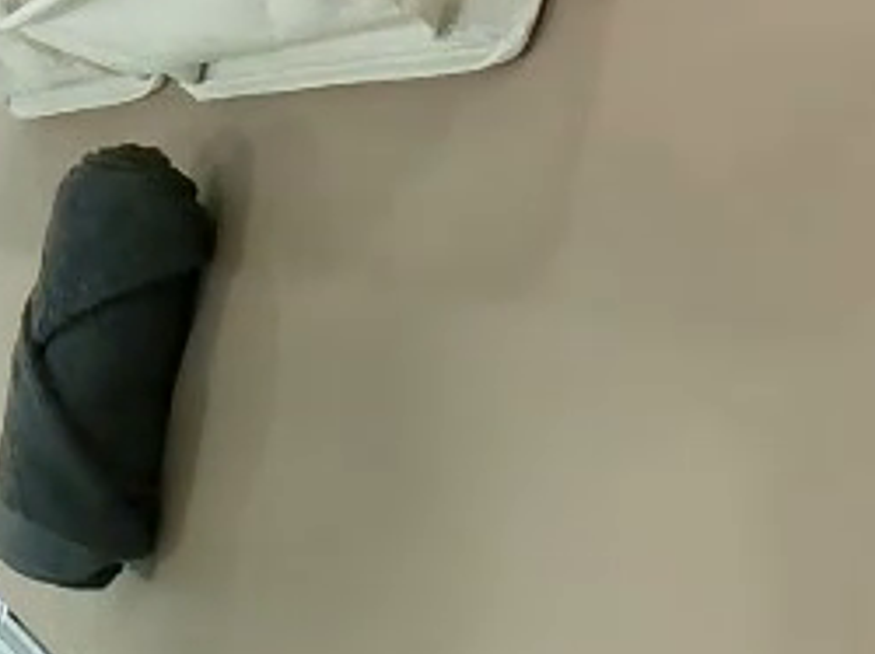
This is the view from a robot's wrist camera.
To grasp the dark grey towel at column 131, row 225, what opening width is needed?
Probably around 7.7 cm.
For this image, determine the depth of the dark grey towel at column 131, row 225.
57.2 cm or so.
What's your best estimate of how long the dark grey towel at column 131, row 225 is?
About 20.8 cm, I think.
